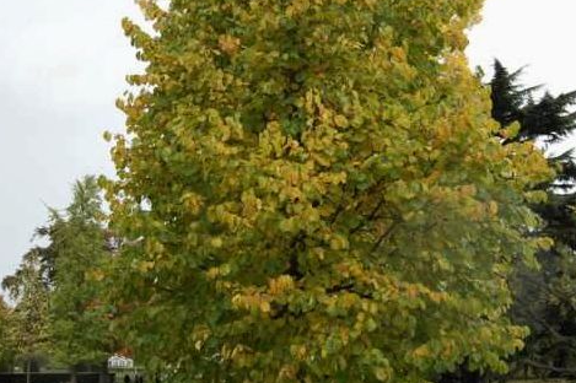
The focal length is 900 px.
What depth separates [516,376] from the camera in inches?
1467

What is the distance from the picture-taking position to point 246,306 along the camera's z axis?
7.90 meters

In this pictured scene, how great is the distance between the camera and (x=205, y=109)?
30.4 feet

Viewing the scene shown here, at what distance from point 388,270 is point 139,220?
2478 millimetres

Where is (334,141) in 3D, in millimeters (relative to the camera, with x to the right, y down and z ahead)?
(446, -478, 8591)

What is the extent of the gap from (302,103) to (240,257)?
1670 millimetres

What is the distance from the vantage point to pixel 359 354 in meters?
8.11

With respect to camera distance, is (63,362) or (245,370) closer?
(245,370)

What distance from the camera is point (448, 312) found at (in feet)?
28.8

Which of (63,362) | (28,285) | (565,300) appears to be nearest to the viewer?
(565,300)

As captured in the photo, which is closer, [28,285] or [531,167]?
[531,167]

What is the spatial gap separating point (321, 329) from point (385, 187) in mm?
1527

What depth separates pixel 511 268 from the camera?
383 inches

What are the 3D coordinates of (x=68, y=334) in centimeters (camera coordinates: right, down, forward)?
(-1015, 659, 4177)

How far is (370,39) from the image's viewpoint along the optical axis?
9571 millimetres

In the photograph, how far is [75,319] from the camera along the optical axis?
4307 centimetres

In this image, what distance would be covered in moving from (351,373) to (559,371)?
28003 millimetres

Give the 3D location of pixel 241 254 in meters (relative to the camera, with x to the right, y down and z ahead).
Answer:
(-0.43, 0.58, 8.29)

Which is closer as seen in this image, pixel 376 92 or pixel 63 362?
pixel 376 92

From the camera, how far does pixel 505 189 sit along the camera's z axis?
9015mm

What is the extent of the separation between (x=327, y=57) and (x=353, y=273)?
234 cm

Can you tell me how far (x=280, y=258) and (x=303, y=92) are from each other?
73.6 inches

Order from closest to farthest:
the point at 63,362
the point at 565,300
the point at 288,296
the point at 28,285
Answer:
the point at 288,296 < the point at 565,300 < the point at 63,362 < the point at 28,285
